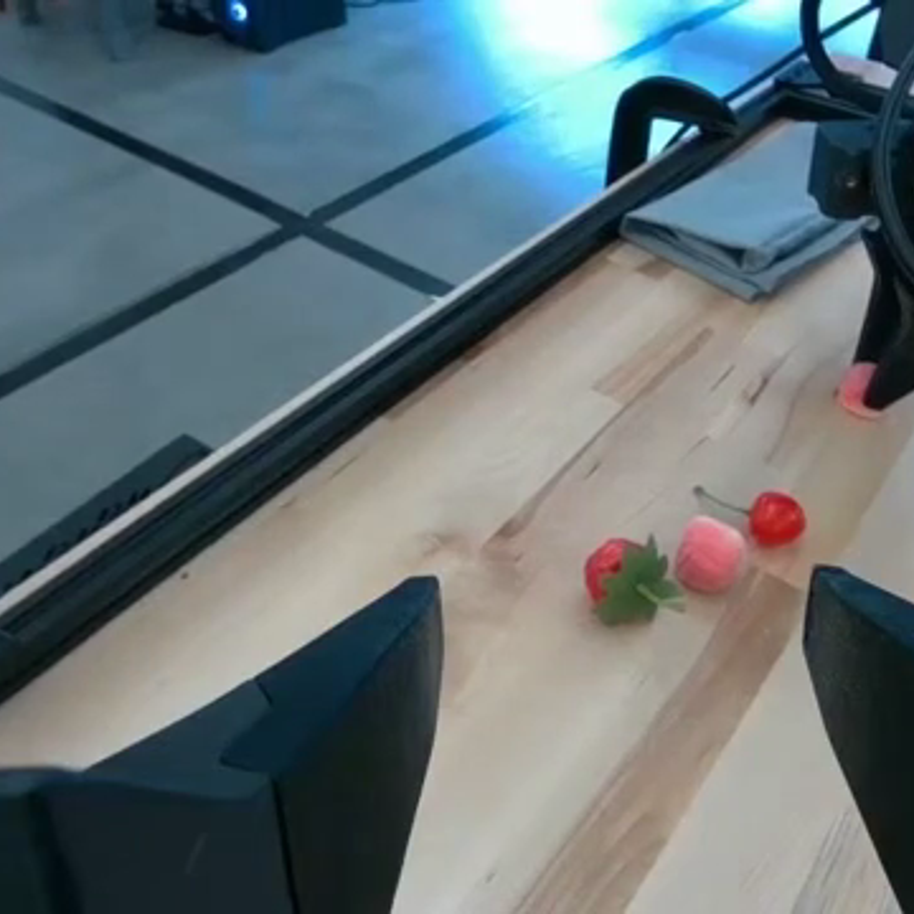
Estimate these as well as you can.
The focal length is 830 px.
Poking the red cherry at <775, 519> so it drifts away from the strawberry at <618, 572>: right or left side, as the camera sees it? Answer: Left
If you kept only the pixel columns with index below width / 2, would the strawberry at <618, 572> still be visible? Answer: No
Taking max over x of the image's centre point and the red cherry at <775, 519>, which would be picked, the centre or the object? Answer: The object
